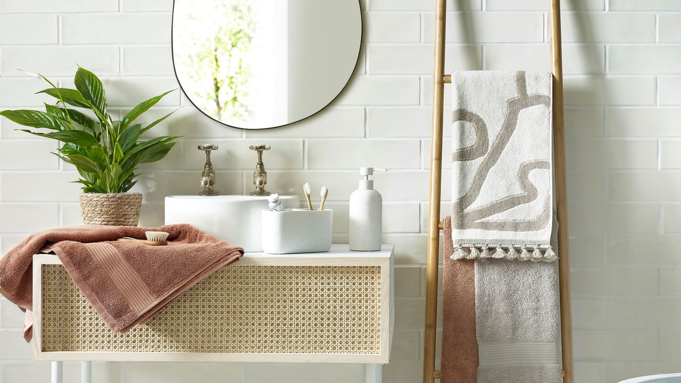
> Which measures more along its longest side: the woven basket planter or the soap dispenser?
The soap dispenser.
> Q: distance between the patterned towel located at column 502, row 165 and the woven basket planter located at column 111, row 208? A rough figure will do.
About 3 ft.
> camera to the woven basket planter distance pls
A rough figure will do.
About 5 ft.
